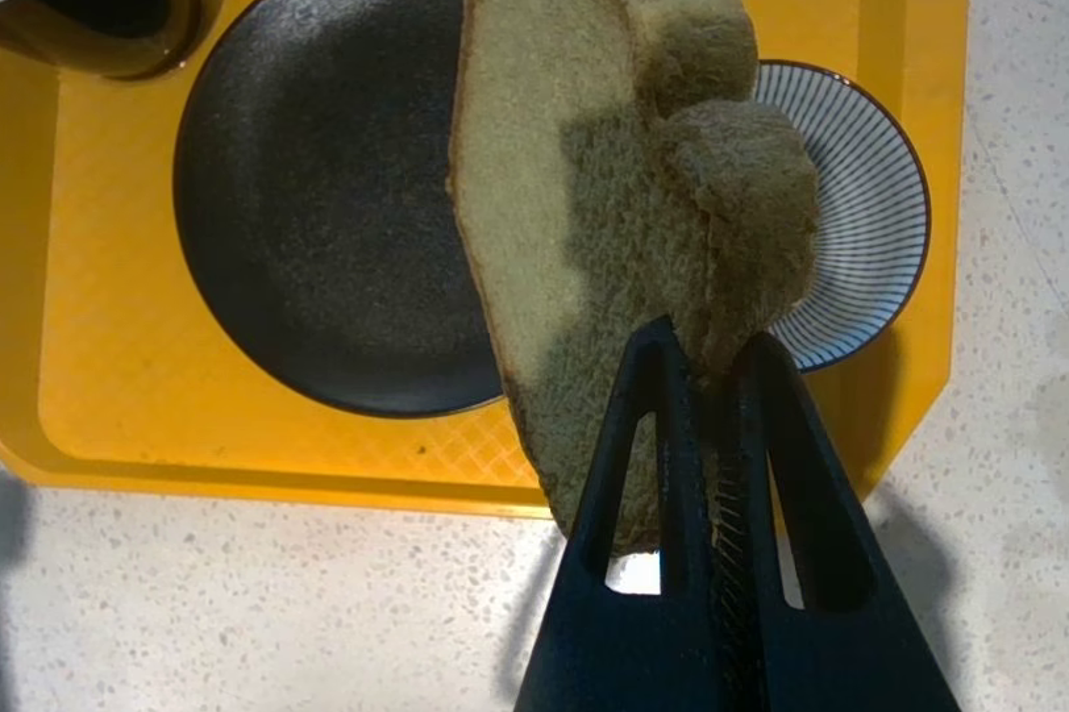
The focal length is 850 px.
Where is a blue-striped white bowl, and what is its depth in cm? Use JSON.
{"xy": [876, 205], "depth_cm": 33.5}
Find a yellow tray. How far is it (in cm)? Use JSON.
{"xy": [116, 396], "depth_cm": 38.0}
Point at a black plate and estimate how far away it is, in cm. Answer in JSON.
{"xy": [308, 170], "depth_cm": 36.9}
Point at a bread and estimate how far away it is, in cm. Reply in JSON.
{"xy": [631, 177], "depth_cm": 13.4}
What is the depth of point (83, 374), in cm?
38.0
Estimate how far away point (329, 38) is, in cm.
36.7
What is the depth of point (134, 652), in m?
0.378
